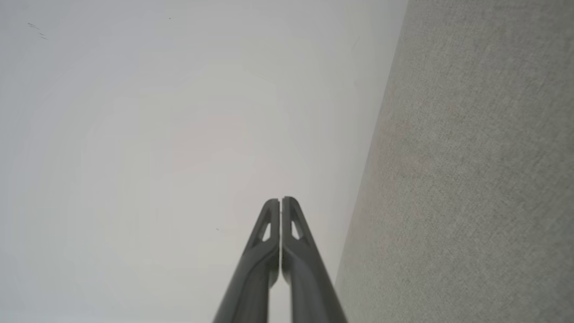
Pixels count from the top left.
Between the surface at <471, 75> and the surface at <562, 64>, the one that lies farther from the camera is the surface at <471, 75>.
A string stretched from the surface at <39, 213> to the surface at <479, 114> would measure 847 mm.
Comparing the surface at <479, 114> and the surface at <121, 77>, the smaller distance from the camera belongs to the surface at <479, 114>.
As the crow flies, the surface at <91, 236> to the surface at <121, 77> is 418 mm.
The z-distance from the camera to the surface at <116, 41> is 457 mm.
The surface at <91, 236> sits 637 mm from the camera.
